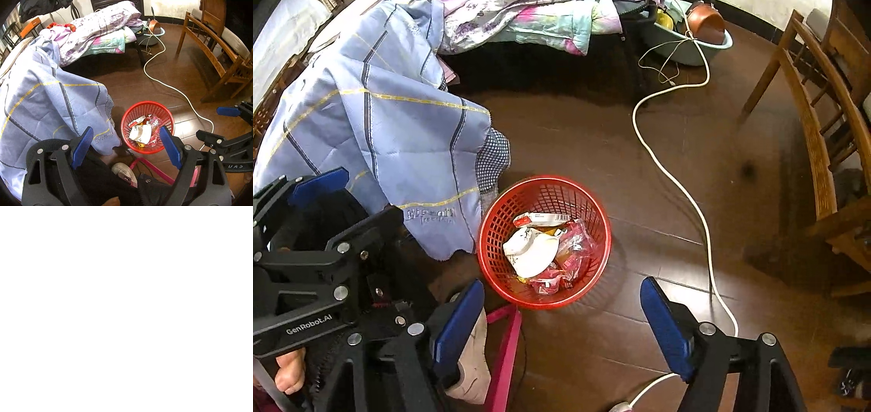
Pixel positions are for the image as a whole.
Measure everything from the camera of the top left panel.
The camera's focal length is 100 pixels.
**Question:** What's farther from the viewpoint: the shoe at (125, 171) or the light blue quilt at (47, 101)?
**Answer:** shoe

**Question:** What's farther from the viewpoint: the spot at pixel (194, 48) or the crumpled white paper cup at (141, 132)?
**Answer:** spot at pixel (194, 48)

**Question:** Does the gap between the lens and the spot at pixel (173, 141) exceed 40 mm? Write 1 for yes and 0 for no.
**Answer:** 1

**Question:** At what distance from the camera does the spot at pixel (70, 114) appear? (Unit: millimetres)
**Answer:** 176

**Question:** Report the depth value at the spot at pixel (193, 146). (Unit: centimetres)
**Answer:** 42.8

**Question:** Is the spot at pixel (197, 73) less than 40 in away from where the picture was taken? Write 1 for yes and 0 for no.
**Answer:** 1

